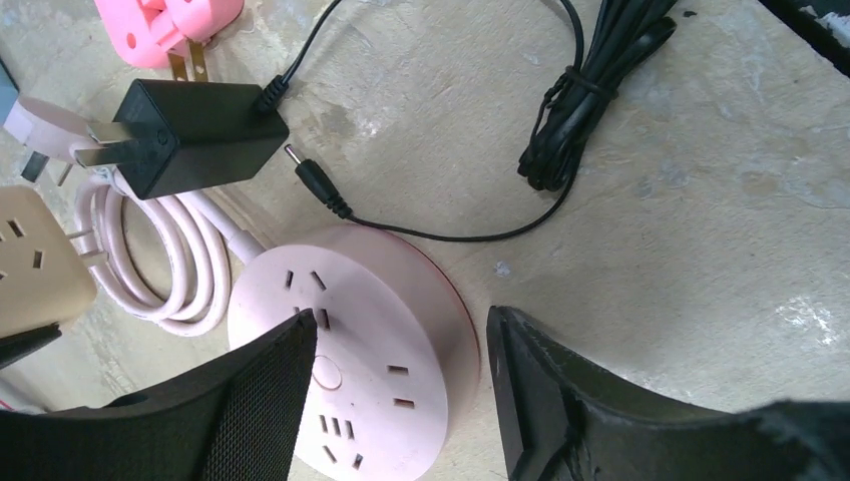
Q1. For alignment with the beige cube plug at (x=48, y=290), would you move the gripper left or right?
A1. Left.

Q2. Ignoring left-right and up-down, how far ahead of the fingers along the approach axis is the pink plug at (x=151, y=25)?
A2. 94 mm.

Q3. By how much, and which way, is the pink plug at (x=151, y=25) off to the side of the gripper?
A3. Left 101 mm.

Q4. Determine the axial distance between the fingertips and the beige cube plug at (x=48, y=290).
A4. 16 mm.

